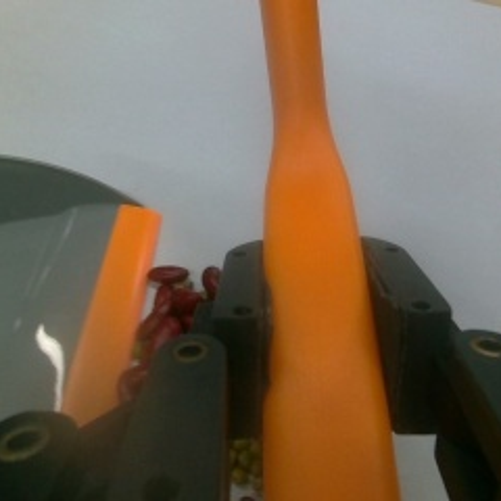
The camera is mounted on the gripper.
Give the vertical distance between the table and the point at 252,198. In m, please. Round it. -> 0.00
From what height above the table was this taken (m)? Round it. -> 0.14
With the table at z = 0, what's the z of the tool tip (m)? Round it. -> 0.05
